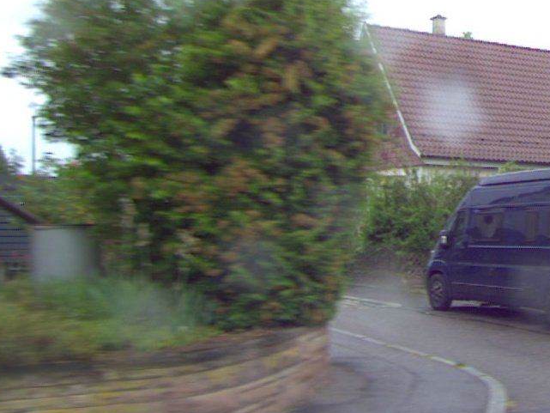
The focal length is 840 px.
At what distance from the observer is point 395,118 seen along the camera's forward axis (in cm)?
752

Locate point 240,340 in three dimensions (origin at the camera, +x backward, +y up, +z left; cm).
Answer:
(-639, -95, 23)

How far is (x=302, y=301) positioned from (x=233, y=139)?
1.39m

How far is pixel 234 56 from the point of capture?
22.6 feet

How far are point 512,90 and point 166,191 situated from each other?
27.9 m

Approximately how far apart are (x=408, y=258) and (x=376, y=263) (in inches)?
63.7

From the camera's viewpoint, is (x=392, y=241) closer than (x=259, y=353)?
No

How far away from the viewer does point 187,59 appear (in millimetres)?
7047

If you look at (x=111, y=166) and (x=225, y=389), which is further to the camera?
(x=111, y=166)

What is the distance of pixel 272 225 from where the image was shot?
694 centimetres

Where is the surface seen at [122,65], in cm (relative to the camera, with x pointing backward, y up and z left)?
(-763, 112, 121)

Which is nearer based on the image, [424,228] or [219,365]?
[219,365]

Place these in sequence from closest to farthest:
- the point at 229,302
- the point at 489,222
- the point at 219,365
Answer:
the point at 219,365 → the point at 229,302 → the point at 489,222

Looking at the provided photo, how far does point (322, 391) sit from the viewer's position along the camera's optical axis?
7.13m

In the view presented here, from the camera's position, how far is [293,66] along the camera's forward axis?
22.3 ft

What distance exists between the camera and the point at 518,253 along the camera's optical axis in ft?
45.8

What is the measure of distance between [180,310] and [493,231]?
30.3 feet

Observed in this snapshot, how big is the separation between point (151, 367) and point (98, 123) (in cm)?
296

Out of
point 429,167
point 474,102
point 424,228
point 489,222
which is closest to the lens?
point 489,222

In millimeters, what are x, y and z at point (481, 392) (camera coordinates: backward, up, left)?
(-7192, -1575, -1787)

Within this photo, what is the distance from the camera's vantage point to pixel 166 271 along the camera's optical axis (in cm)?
759

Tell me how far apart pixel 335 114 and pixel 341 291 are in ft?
5.63

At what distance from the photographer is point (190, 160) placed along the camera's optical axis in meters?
7.15
